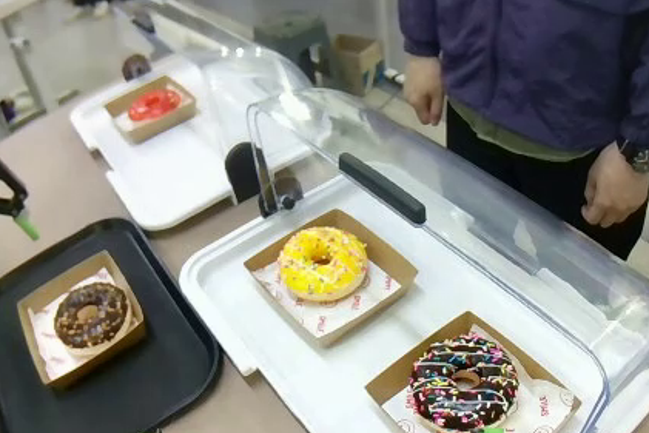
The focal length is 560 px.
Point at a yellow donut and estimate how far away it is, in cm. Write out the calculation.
Pixel: (321, 262)
Opposite edges: (279, 264), (367, 264)
Span in the image = 367 − 279 = 88 px
Real span ≈ 9.1 cm
Distance from the camera = focal length × real span / span in the image = 560 × 9.1 / 88 = 57.9 cm
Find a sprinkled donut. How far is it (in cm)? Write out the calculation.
Pixel: (466, 379)
Opposite edges: (413, 397), (515, 371)
Span in the image = √((515 − 413)² + (397 − 371)²) = 105 px
Real span ≈ 8.9 cm
Distance from the camera = focal length × real span / span in the image = 560 × 8.9 / 105 = 47.5 cm
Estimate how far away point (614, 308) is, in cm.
34.3
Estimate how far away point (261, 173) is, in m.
0.613
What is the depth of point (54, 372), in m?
0.550
